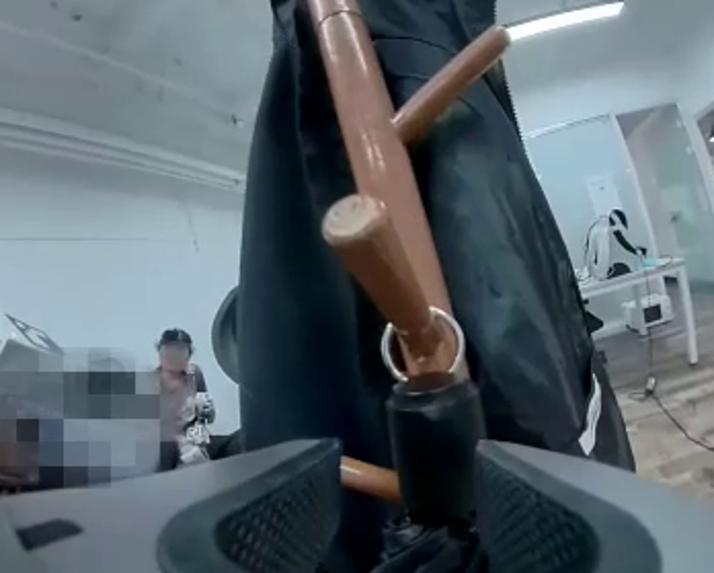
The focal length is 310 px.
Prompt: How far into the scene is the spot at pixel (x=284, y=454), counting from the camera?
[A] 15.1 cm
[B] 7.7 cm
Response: B

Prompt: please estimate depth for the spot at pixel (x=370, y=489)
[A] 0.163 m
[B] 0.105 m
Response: A

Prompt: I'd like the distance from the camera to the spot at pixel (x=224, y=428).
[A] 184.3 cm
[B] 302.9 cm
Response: B

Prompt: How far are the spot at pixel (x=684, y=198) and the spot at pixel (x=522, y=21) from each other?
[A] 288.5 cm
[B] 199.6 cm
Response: A

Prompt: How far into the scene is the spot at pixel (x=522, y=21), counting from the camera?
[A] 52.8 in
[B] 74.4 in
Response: B

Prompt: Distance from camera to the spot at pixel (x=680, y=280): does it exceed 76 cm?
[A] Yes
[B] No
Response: A

